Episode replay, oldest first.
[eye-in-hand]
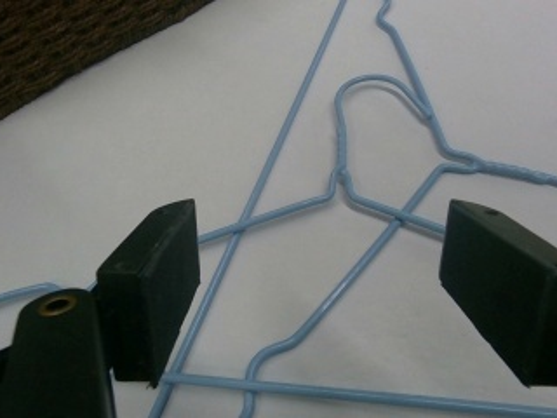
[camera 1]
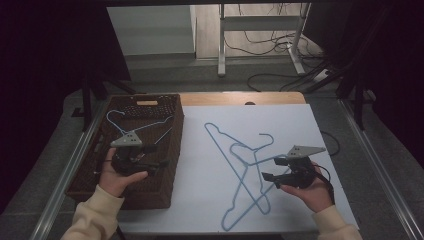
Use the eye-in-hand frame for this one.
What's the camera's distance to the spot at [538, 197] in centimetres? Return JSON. {"estimate_cm": 19.8}
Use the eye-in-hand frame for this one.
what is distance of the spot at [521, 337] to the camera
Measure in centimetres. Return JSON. {"estimate_cm": 7.3}
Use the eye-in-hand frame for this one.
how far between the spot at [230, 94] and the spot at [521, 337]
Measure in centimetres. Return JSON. {"estimate_cm": 24.7}
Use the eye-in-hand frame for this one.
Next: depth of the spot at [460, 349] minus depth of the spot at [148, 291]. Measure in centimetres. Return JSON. {"estimate_cm": 9.5}
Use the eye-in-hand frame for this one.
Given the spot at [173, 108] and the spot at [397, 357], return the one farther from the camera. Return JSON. {"estimate": "spot at [173, 108]"}
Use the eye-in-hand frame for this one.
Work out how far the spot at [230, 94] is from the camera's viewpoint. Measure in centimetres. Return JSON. {"estimate_cm": 27.8}
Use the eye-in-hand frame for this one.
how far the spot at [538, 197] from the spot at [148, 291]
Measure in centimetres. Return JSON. {"estimate_cm": 20.8}
